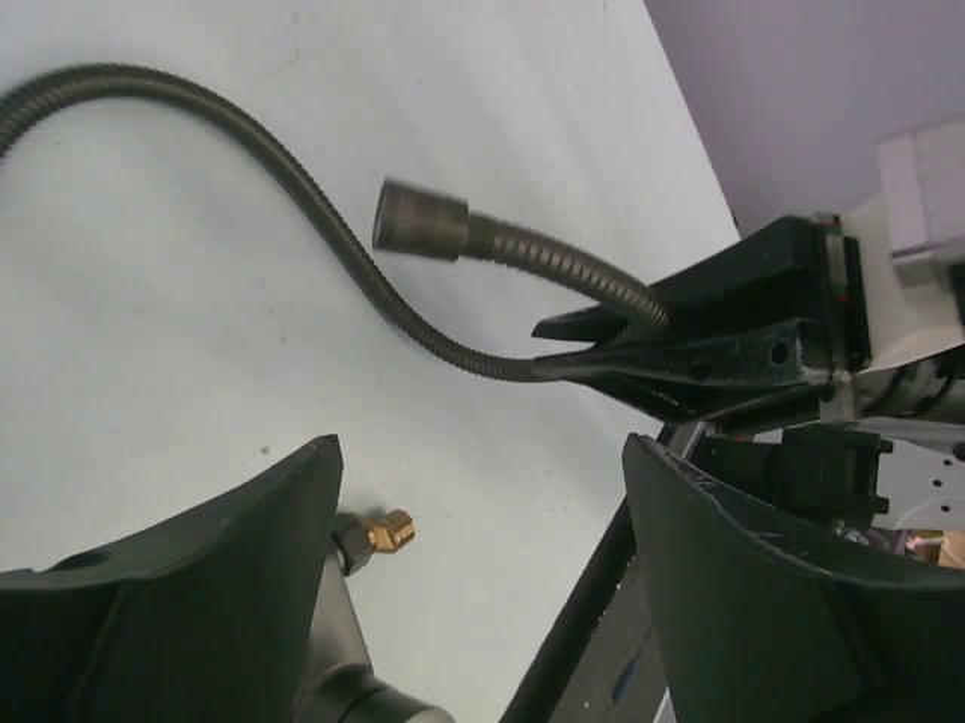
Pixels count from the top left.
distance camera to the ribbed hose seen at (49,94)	9.4in
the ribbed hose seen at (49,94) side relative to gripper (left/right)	left
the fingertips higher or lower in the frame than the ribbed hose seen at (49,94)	lower
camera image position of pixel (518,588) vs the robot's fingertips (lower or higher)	lower
